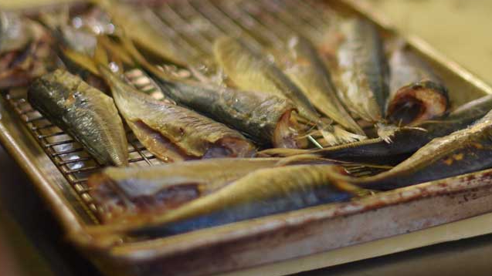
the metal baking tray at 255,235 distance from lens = 78.1cm.
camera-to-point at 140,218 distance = 77.8cm.
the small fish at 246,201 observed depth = 78.7cm.
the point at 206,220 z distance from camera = 78.0cm.
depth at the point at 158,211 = 78.6cm.
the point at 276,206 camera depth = 79.0cm.
